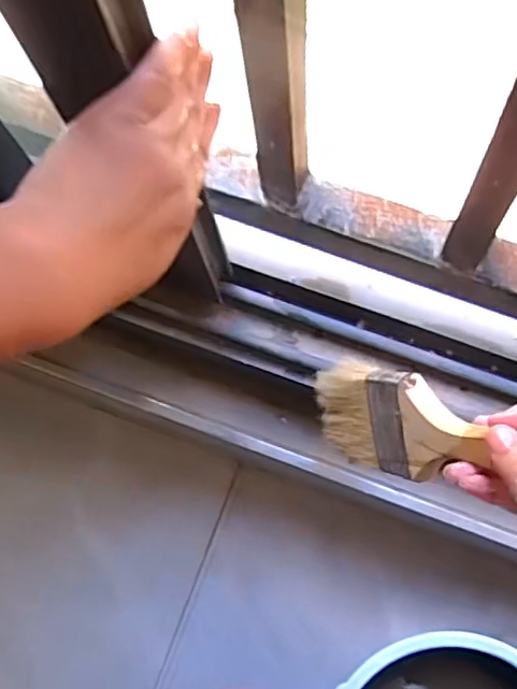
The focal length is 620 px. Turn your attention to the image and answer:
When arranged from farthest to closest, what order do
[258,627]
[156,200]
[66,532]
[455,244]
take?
[66,532]
[258,627]
[455,244]
[156,200]

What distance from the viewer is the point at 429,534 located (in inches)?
24.31

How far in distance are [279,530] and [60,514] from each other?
25.5 centimetres

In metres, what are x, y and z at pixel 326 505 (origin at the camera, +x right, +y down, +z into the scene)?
(0.075, 0.179, 0.657)

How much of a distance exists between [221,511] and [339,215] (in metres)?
0.327

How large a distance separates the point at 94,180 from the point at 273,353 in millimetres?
259

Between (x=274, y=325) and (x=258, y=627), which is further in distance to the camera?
(x=258, y=627)

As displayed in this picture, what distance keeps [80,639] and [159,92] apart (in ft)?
1.877

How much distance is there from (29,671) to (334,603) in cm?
35.4

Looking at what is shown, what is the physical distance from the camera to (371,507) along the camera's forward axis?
64.5 centimetres

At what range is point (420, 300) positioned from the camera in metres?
0.591

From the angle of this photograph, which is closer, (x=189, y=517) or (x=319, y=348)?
(x=319, y=348)

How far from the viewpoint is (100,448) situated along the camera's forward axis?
70.8 cm

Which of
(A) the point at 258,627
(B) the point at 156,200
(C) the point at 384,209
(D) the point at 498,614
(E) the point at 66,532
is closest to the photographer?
(B) the point at 156,200

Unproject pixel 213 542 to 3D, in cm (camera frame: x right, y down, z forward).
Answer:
(-5.0, 21.8, 64.9)

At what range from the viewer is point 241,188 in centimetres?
52.1

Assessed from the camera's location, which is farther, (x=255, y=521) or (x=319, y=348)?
(x=255, y=521)

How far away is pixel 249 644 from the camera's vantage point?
2.028ft

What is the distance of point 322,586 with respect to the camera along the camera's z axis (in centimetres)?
63.7

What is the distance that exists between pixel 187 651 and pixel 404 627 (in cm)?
23.6

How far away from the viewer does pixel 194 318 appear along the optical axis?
52.1cm

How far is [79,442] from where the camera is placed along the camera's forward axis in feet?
2.329

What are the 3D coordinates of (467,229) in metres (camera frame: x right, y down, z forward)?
(0.139, -0.068, 0.445)
